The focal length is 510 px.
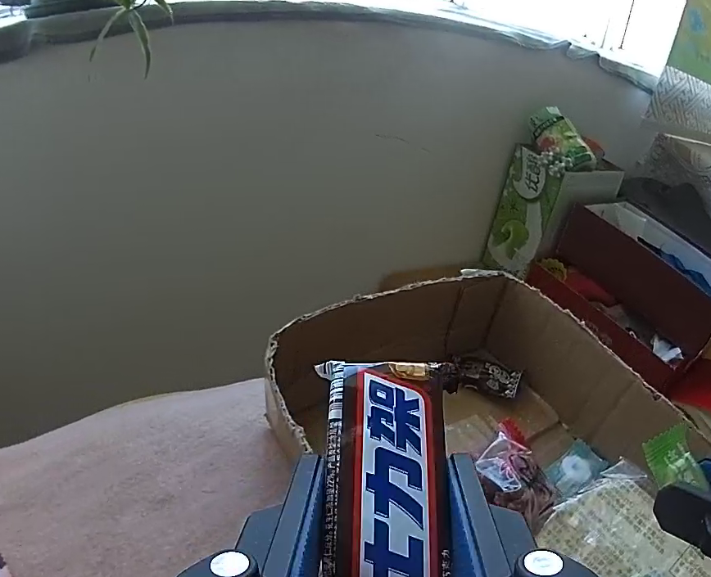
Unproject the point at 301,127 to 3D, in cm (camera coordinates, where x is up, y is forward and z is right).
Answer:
(21.0, 62.9, -7.2)

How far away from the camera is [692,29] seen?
0.78m

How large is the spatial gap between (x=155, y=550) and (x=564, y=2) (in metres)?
1.99

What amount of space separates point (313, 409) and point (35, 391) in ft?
1.91

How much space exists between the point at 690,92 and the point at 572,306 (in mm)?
642

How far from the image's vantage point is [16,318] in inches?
21.91

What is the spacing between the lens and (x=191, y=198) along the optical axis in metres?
0.61

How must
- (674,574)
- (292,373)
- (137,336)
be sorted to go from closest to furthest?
(674,574), (292,373), (137,336)

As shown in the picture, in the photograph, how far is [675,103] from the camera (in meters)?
0.89

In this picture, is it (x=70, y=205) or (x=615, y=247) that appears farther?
(x=615, y=247)

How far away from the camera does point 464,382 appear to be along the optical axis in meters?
0.29

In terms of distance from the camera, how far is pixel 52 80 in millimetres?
443

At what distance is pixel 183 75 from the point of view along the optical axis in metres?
0.52

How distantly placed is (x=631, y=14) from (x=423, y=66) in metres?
1.60

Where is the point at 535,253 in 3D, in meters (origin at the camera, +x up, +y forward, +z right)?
(0.064, 0.823, 0.305)

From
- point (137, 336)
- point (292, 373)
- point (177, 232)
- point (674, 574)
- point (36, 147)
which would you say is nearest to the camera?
point (674, 574)

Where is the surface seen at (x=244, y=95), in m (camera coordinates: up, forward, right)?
(0.234, 0.568, -0.135)

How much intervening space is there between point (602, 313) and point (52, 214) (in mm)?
766

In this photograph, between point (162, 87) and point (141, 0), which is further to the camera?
point (162, 87)

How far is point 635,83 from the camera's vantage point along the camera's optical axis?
839 mm

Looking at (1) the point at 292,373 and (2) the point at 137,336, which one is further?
(2) the point at 137,336

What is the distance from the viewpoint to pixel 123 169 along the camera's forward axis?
541 millimetres

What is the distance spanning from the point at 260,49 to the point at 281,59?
30 millimetres
